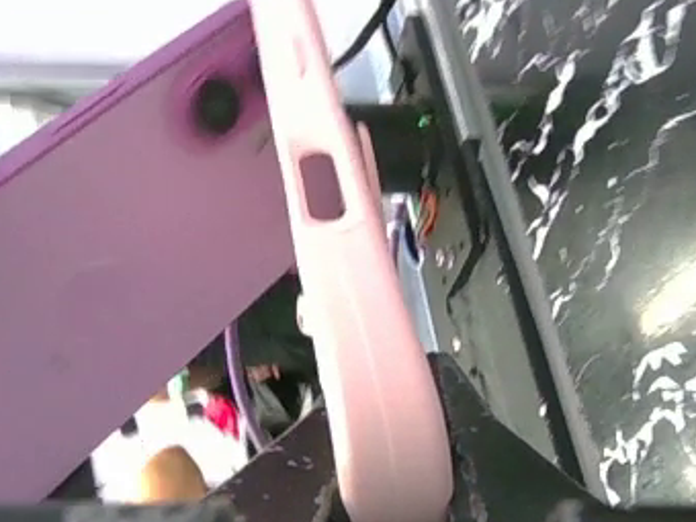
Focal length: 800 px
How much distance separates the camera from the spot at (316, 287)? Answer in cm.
10.1 cm
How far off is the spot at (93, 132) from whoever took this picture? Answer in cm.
16.0 cm
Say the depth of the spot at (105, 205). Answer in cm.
16.4 cm
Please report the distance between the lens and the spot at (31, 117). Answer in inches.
29.1 in
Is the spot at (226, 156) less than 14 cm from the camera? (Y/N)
N
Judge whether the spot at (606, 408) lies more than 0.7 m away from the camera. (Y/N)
N
